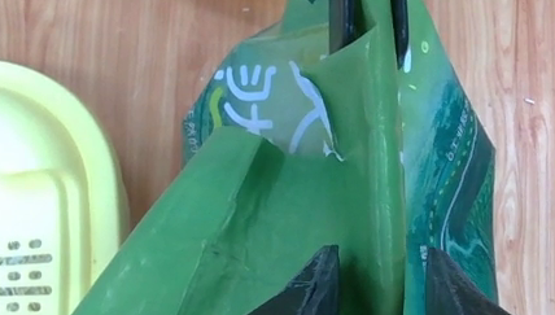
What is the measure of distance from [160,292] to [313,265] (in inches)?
1.84

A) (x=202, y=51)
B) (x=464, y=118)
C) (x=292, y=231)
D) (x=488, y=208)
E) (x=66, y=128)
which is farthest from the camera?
(x=202, y=51)

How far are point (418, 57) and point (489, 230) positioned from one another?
0.109 metres

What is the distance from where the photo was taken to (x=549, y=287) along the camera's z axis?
0.296 meters

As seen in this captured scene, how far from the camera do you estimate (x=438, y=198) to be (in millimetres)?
207

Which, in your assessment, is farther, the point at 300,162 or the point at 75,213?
the point at 75,213

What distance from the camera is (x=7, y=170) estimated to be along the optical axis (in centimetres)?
25.1

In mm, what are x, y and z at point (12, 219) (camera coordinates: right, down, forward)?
(-108, 27, 257)

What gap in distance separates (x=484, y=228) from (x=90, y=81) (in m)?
0.250

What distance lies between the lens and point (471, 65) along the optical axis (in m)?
0.327

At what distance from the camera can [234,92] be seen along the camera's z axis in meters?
0.202

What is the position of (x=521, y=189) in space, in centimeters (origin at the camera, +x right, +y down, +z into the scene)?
(14.3, 1.8, 30.8)

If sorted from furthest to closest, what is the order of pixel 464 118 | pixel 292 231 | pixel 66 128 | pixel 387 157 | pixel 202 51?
pixel 202 51 → pixel 66 128 → pixel 464 118 → pixel 292 231 → pixel 387 157

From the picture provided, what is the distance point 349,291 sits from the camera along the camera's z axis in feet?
0.442

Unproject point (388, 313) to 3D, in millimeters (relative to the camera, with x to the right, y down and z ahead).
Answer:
(25, 36, 125)

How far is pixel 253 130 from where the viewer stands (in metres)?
0.191

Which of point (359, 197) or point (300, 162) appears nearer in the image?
point (359, 197)

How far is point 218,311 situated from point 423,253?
0.083m

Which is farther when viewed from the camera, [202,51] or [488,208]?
[202,51]

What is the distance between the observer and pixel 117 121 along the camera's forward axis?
1.177ft

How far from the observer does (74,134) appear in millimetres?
269

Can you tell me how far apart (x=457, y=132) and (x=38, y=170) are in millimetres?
170
